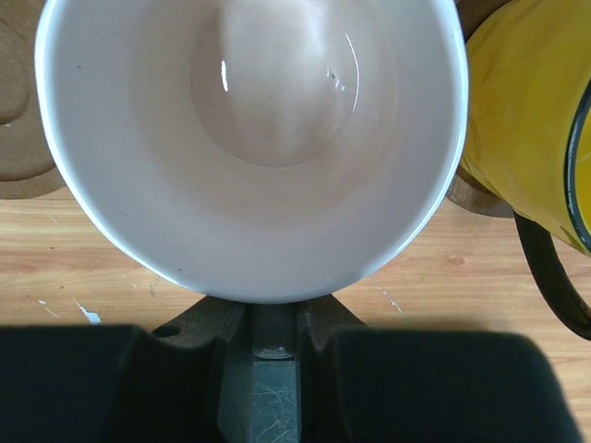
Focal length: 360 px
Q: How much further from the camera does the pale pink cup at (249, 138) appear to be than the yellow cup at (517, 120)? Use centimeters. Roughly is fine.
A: 4
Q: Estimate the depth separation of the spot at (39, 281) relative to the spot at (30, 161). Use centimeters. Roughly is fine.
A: 4
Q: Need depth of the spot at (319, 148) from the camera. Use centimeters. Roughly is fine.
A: 14
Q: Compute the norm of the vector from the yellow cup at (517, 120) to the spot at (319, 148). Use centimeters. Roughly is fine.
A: 7
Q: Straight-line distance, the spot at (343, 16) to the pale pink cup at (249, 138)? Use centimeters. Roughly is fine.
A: 6
